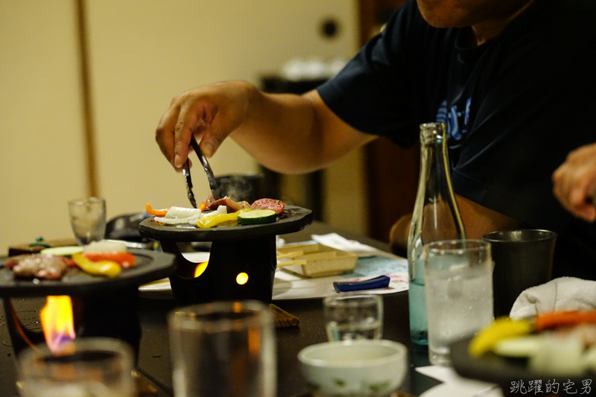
Looking through the camera, the glass of ice water at (456, 293) is about 101.0 centimeters away.
In the real world, the longest dimension of the glass of ice water at (456, 293) is about 13.2 centimeters.
To grasp the glass of ice water at (456, 293), the gripper must open about 6.9 centimeters.
The clear glass bottle at (430, 220) is roughly 6.1 centimeters across.
The scene depth at the dark plate at (229, 232) is 113.8 centimeters.
Measured along its longest side, the clear glass bottle at (430, 220) is about 26.5 centimeters.
